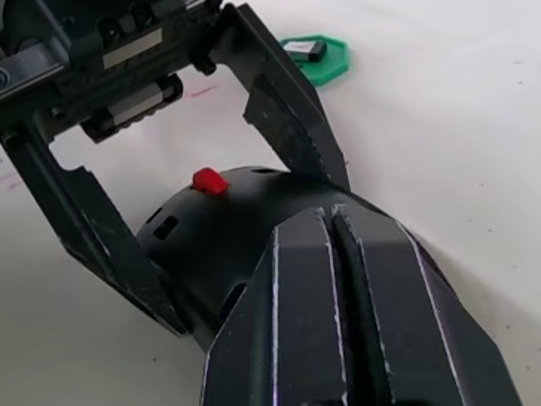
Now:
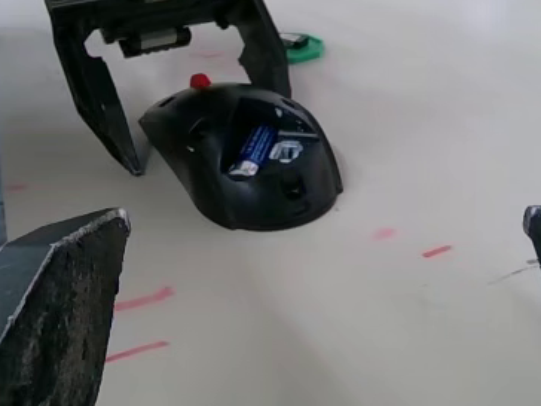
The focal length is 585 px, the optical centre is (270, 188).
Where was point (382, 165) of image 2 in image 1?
[514, 272]
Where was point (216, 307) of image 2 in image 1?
out of view
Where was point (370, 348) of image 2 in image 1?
out of view
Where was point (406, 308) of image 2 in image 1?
out of view
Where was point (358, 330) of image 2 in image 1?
out of view
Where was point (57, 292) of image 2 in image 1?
on the gripper
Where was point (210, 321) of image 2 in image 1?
out of view
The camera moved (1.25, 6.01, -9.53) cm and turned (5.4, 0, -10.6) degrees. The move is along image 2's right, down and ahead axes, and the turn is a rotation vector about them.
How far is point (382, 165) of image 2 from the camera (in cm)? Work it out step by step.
In image 1: (514, 272)
Lens distortion: small
Corrected for the turn = (514, 272) rotated by (-5.4, 0, 10.6) degrees = (494, 374)
Parallax in y = 374 − 165 = 209 px
Pixels from centre = 374 − 188 = 186 px
Depth = (focal length × move down − pixels from centre × move ahead) ÷ parallax = (585 × 6.01 − 186 × (-9.53)) ÷ 209 = (3515.85 − (-1772.58)) ÷ 209 = 5288.43 ÷ 209 = 25.3 cm
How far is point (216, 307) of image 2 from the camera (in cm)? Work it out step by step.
In image 1: out of view, so can't triangulate
Depth ≈ 18.1 cm
